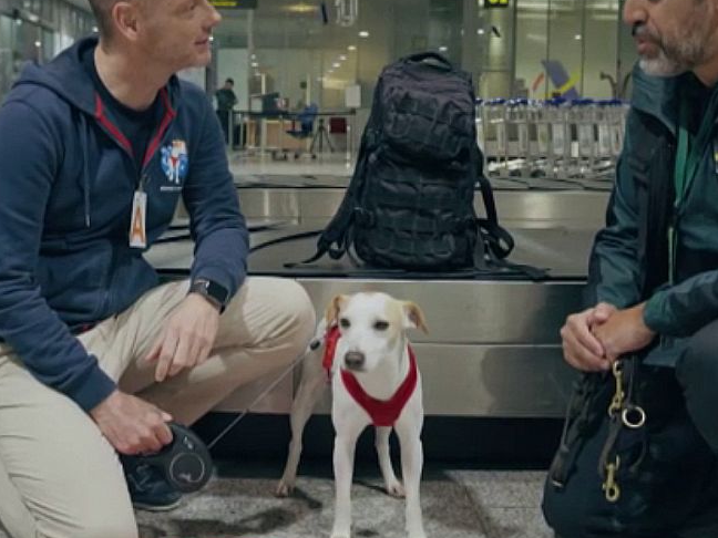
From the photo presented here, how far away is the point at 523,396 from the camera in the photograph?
9.14 feet

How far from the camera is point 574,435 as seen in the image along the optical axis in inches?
88.6

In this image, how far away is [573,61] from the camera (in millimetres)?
26143

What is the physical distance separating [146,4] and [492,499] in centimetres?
142

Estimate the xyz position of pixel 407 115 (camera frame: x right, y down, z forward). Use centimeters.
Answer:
(13, -43, 290)

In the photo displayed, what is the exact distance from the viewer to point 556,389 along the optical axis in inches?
110

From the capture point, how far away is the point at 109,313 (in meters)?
2.28

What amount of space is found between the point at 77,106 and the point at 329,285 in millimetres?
957

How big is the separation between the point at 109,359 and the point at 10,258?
363 mm

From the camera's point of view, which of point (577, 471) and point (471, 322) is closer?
point (577, 471)

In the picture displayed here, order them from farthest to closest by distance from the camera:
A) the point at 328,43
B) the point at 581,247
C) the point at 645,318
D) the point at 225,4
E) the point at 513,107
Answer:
the point at 328,43
the point at 225,4
the point at 513,107
the point at 581,247
the point at 645,318

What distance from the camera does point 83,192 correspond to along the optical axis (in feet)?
7.05

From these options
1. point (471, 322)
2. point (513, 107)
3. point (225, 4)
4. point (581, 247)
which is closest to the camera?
point (471, 322)

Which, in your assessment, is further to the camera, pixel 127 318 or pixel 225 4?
pixel 225 4

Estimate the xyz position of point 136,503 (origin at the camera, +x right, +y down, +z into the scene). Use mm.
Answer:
(-508, 531, 2361)

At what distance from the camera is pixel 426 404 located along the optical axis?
2.73 meters

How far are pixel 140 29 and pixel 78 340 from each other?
0.66m

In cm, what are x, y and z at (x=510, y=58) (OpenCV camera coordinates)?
(370, -523, 2564)

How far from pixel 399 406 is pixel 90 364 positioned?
65 cm

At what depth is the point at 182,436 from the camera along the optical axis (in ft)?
6.82

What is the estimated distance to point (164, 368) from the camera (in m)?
2.13

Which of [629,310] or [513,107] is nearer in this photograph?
[629,310]

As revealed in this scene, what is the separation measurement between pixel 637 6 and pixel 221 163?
1.01 meters
